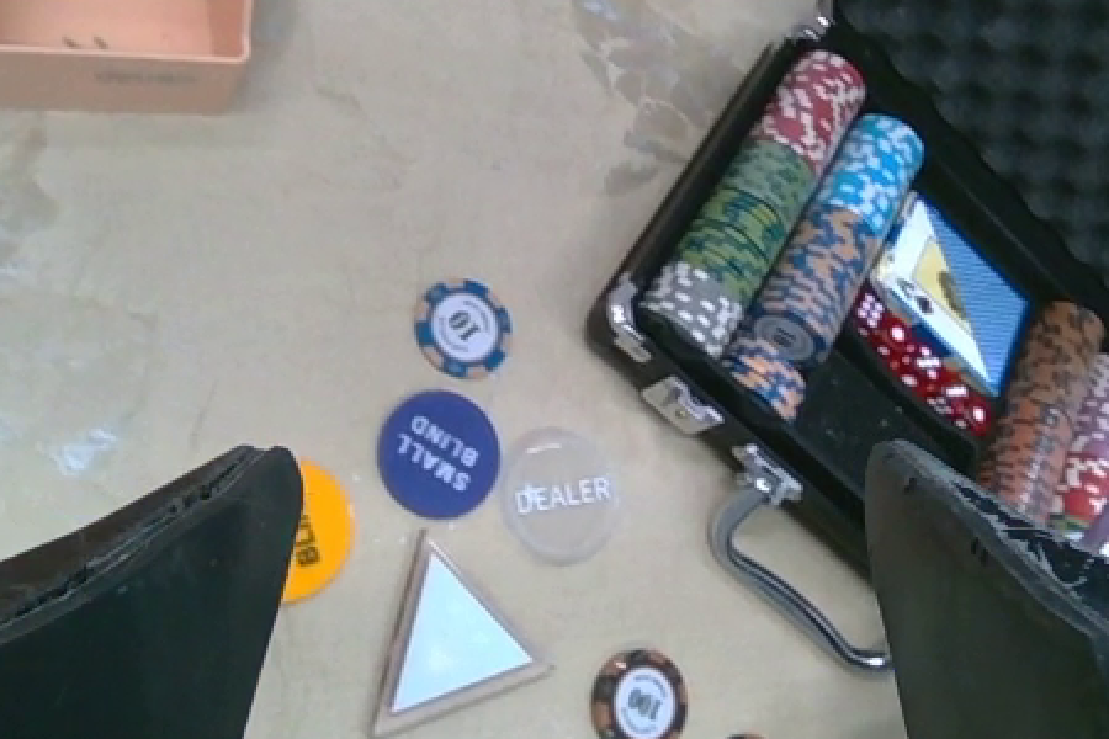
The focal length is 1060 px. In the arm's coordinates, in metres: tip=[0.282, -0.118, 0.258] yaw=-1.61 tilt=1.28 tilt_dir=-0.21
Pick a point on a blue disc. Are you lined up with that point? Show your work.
Blue disc: pixel (439, 452)
Spot straight below the gripper: (222, 615)
Error right in the picture ≈ 0.068 m
Error up in the picture ≈ 0.063 m
Picture right, in the arm's axes = (cos(yaw), sin(yaw)) = (cos(-1.61), sin(-1.61)) = (-0.039, -0.999)
Picture up, in the arm's axes = (-sin(yaw), cos(yaw)) = (0.999, -0.039)
Move = error right · picture right + error up · picture up = 0.068 · (-0.039, -0.999) + 0.063 · (0.999, -0.039) = (0.060, -0.070) m
Goal = tip + move = (0.282, -0.118) + (0.060, -0.070) = (0.342, -0.188) m
Distance to move = √(0.060² + (-0.070)²) = 0.092 m
Lined up (within 0.02 m)? 0.092 ≥ 0.02, so no
